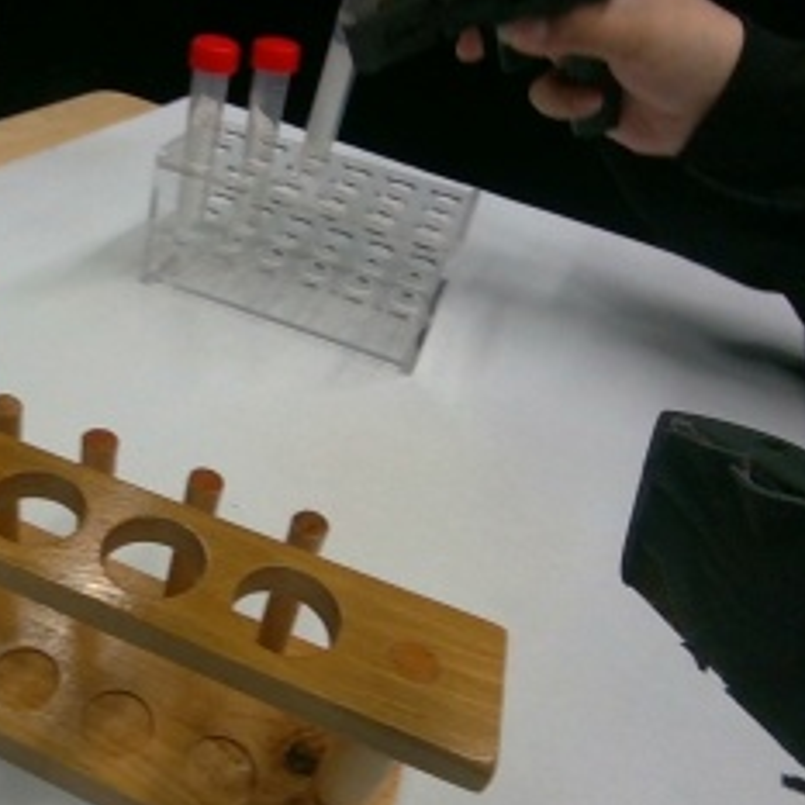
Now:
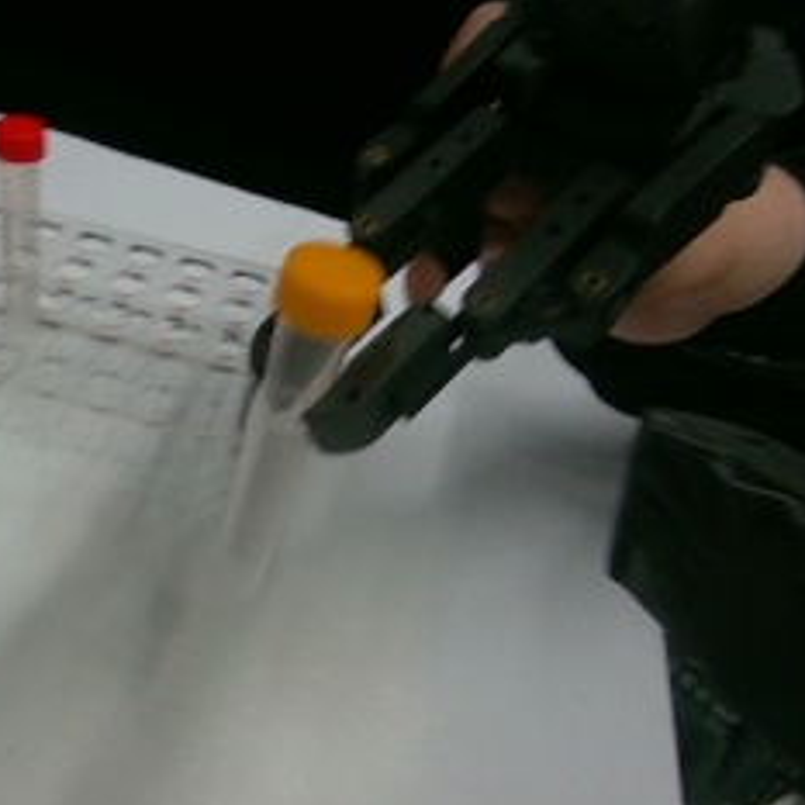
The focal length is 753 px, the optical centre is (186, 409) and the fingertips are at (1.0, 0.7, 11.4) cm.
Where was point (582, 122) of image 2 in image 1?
out of view
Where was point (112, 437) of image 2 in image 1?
[320, 310]
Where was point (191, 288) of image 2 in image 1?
[396, 199]
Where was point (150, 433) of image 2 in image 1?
[352, 308]
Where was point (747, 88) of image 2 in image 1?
out of view
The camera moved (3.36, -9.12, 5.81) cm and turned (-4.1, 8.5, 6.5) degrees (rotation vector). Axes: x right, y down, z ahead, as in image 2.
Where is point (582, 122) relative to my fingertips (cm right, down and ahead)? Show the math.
Same point in image 1: out of view, so can't triangulate
Depth by eye ≈ 18.0 cm
Right of the camera = (x − centre x) × depth ÷ focal length = (582 − 186) × 18.0 ÷ 753 = 9.5 cm
Down from the camera = (y − centre y) × depth ÷ focal length = (122 − 409) × 18.0 ÷ 753 = -6.9 cm
Offset = (right, down, depth) − fingertips = (9.5, -6.9, 18.0) − (1.0, 0.7, 11.4) = (8.5, -7.6, 6.6) cm
Between the fingers? no
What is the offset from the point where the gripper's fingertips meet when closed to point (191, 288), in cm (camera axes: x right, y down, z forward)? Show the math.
Same point in image 1: (396, 199)
Lens distortion: small
Without the rotation = (396, 199) rotated by (4.1, -8.5, -6.5) degrees = (255, 130)
Shift in y = 130 − 288 = -158 px
Pixels from centre = 130 − 409 = -279 px
Depth = (focal length × move down − pixels from centre × move ahead) ÷ shift = (753 × (-9.12) − (-279) × 5.81) ÷ (-158) = (-6867.36 − (-1620.99)) ÷ (-158) = -5246.37 ÷ (-158) = 33.2 cm
Right of the camera = (x − centre x) × depth ÷ focal length = (191 − 186) × 33.2 ÷ 753 = 0.2 cm
Down from the camera = (y − centre y) × depth ÷ focal length = (288 − 409) × 33.2 ÷ 753 = -5.3 cm
Offset = (right, down, depth) − fingertips = (0.2, -5.3, 33.2) − (1.0, 0.7, 11.4) = (-0.8, -6.0, 21.8) cm
Between the fingers? no
